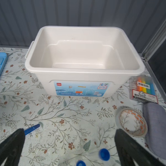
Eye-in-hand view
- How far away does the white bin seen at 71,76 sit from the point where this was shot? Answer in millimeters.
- Approx. 266mm
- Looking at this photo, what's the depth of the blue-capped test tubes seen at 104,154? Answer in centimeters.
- Approx. 27.7cm
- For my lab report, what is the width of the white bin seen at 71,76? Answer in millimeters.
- Approx. 325mm
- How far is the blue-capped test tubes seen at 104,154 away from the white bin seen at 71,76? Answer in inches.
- Approx. 9.4in
